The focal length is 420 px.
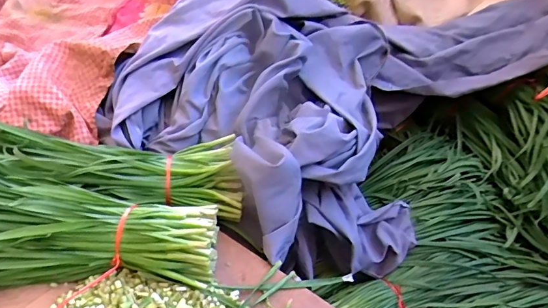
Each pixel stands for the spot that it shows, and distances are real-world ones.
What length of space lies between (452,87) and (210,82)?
0.453 m

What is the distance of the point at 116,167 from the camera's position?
22.56 inches

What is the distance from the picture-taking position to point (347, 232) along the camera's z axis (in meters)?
0.612

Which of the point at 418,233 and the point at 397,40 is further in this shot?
the point at 397,40

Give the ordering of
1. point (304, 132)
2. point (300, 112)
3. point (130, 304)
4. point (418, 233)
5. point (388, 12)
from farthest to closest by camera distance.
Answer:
point (388, 12) → point (418, 233) → point (300, 112) → point (304, 132) → point (130, 304)

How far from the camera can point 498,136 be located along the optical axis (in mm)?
822

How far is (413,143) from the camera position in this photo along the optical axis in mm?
867

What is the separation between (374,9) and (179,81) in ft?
1.499

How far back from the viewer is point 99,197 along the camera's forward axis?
0.506 meters

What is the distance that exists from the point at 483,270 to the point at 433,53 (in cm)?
39.6

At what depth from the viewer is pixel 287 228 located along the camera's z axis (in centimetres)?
54.6

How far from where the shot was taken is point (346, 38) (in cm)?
73.7

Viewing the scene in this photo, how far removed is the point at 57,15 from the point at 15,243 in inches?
28.12

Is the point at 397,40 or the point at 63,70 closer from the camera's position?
the point at 63,70

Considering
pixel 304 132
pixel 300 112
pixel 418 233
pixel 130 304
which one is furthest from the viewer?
pixel 418 233

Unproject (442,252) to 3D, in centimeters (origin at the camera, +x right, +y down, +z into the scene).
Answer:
(27.7, 16.6, 70.1)

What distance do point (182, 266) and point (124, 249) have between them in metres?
0.072

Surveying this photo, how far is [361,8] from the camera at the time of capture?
2.994ft

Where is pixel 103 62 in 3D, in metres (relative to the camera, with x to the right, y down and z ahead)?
(-0.283, -0.149, 0.693)

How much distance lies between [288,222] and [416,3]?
584 millimetres

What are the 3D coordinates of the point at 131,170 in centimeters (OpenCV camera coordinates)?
(-20.1, 2.5, 57.3)

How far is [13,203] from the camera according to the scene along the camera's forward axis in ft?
1.588

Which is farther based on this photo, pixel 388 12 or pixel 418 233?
pixel 388 12
